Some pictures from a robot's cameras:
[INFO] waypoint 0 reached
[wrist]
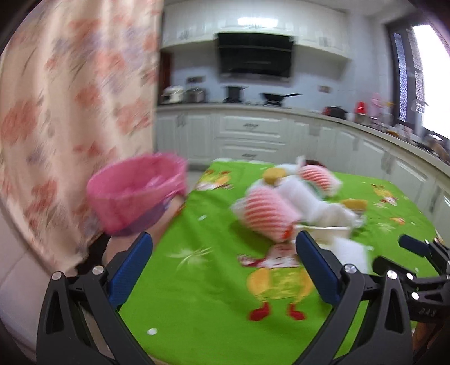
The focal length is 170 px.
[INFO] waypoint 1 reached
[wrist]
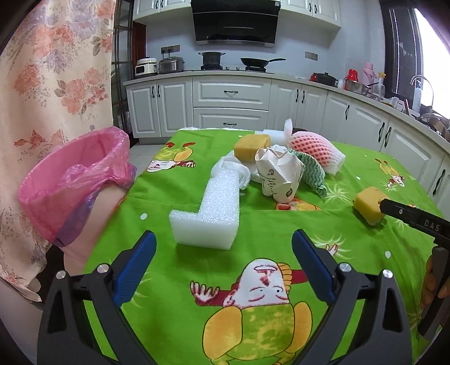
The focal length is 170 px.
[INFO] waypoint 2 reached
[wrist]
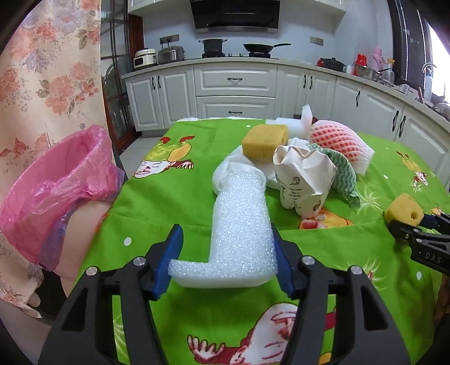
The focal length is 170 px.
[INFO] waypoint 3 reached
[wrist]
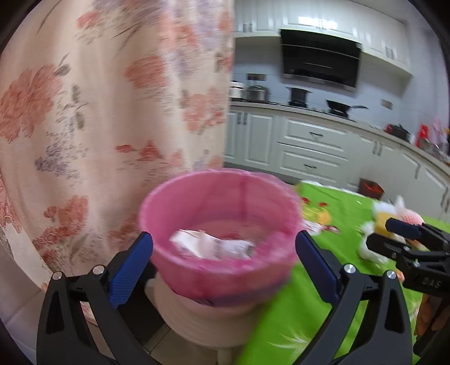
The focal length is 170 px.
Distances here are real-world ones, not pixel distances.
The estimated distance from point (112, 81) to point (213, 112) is 0.3 meters.
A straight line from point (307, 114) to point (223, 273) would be 1.6 meters long.
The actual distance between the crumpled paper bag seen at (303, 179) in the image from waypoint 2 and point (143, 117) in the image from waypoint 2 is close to 1.9 meters.
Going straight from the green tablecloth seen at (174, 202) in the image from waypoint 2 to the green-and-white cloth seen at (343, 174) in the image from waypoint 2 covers 0.2 meters.
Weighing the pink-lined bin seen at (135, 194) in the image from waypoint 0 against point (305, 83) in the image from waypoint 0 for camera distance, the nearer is the pink-lined bin seen at (135, 194) in the image from waypoint 0.
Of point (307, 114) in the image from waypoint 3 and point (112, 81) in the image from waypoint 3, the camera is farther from point (307, 114) in the image from waypoint 3.
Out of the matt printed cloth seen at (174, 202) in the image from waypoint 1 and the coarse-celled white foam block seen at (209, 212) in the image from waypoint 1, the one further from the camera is the matt printed cloth.
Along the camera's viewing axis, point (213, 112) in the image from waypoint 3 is 0.5 meters out.
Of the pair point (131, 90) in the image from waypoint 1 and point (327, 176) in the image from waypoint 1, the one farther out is point (131, 90) in the image from waypoint 1.
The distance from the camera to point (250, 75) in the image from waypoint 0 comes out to 1.9 meters.
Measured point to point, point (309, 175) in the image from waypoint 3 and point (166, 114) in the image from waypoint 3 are 1.6 meters apart.
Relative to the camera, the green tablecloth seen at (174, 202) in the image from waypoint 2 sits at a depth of 0.2 meters.
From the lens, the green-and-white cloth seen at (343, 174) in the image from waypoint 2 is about 0.2 meters away.
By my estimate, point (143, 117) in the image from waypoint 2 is 1.6 meters from the camera.
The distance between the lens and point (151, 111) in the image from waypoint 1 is 1.6 meters.
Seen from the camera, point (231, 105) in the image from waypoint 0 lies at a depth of 1.6 meters.
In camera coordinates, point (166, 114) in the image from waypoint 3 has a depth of 0.3 meters.
